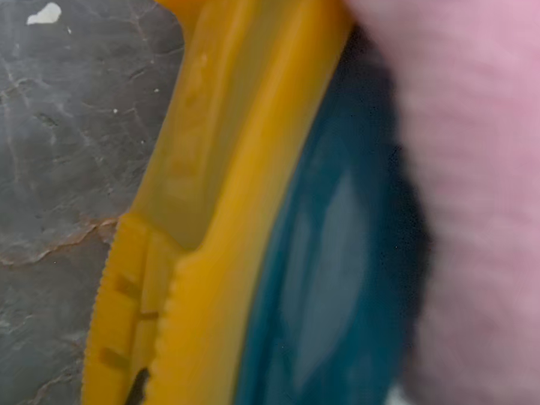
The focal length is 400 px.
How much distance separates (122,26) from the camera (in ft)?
0.41

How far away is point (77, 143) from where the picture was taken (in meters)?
0.12

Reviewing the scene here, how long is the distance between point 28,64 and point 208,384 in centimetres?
10.5

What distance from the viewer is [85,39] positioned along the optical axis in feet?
0.39

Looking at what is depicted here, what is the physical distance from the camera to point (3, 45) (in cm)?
10.5

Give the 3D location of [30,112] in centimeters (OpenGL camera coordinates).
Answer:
(-7.3, 2.5, -10.9)

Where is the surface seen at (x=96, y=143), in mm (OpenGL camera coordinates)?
(-56, 18, -120)

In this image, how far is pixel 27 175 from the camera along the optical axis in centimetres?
10.9

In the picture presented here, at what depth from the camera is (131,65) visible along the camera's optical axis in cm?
12.7

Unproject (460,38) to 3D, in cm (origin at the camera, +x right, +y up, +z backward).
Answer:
(2.1, 1.8, -5.0)

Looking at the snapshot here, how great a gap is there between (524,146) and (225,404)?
0.05 meters

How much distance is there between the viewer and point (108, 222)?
0.12 metres

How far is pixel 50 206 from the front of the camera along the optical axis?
0.11 m

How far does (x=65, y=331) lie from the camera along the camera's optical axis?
0.373ft
